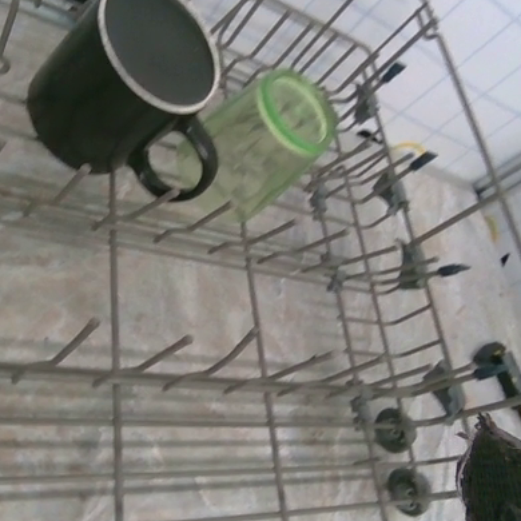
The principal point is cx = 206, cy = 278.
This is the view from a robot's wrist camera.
Please provide the x, y, z coordinates, in m, of the black handled mug in a frame centered at the closed fingertips of the gripper and aligned with the camera (x right, y down, z forward).
-0.041, -0.135, 0.172
I'm trying to figure out where the green cup is compared to the tips of the gripper fingers. Can you give me x, y, z in m? The axes follow the camera: x right, y down, z forward.
0.039, -0.126, 0.233
